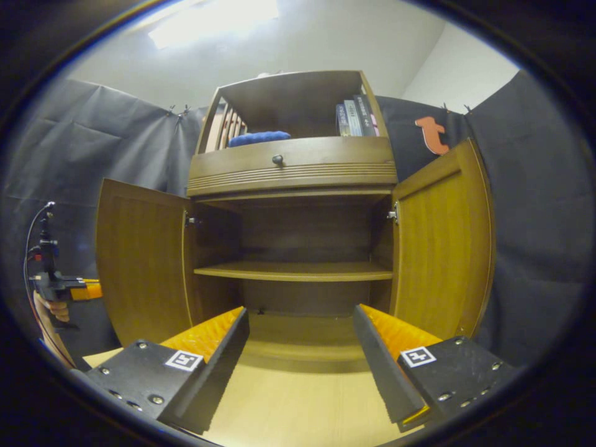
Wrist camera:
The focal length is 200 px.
Estimate the camera's range to the spot at (382,90). Roughly is fine.
179 cm

Is the spot at (361,241) in excess of 120 cm from the lens?
No

Does this frame include the shoe cabinet?
Yes

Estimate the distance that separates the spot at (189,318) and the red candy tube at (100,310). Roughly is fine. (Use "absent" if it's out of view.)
absent

